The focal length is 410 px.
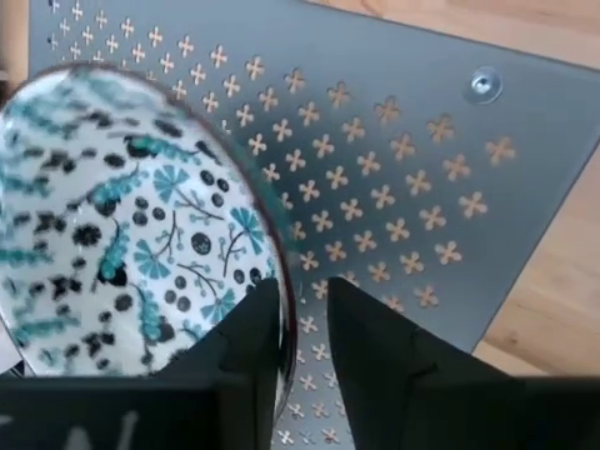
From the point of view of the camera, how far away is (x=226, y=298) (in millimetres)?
145

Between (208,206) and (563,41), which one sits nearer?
(208,206)

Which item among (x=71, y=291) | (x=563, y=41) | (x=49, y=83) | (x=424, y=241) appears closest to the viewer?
(x=49, y=83)

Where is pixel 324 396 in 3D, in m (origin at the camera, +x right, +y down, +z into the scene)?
(0.009, 0.066, 0.156)

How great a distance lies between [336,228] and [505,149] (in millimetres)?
54

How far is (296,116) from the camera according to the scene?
134mm

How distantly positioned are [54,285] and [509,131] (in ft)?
0.515

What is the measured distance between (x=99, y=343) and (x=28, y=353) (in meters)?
0.023

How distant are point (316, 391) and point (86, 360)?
0.087 meters

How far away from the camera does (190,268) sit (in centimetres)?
14.9

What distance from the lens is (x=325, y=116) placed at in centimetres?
13.0

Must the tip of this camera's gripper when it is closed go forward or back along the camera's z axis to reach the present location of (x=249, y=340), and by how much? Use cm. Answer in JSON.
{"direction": "back", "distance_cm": 4.0}

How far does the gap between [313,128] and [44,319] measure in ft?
0.386

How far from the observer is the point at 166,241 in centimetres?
15.0

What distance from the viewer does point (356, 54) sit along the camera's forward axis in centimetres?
12.1

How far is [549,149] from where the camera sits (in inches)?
4.18

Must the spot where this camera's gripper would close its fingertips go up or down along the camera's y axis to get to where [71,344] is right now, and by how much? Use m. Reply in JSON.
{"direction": "down", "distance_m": 0.024}

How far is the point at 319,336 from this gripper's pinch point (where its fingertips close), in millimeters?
47

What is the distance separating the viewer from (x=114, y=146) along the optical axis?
0.436 ft

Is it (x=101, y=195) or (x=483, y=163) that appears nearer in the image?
(x=483, y=163)

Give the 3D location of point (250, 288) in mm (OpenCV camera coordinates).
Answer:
(-17, 22, 141)

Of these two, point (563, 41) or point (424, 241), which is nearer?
point (424, 241)

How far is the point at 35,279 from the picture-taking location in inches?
5.50

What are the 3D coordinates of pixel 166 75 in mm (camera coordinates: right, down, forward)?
(-52, -58, 154)

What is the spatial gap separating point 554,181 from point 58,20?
20.3cm

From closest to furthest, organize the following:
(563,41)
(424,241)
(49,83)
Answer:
(49,83)
(424,241)
(563,41)

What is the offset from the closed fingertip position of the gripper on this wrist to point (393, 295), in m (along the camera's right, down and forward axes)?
(0.028, 0.003, 0.025)
